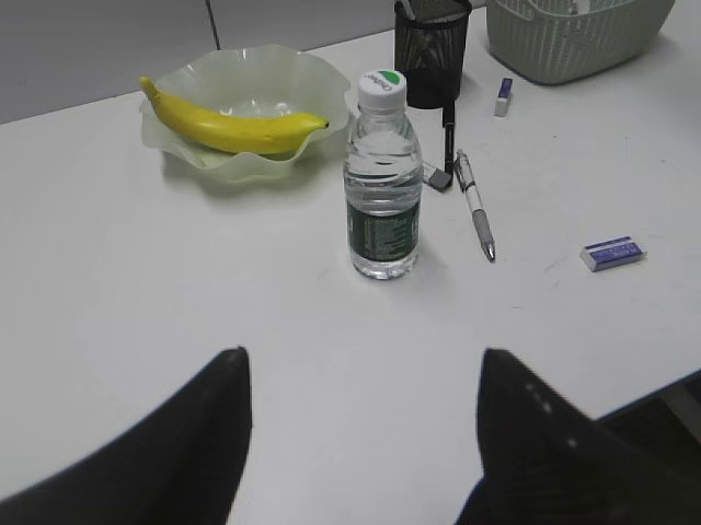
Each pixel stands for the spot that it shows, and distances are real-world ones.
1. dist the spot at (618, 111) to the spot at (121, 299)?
I'd say 54.1 cm.
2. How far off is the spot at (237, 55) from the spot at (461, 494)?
I get 50.8 cm.
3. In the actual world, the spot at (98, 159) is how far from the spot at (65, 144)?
Estimated: 5.5 cm.
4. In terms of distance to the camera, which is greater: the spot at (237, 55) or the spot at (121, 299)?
The farther one is the spot at (237, 55).
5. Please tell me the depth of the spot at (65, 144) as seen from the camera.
Depth: 60.6 cm.
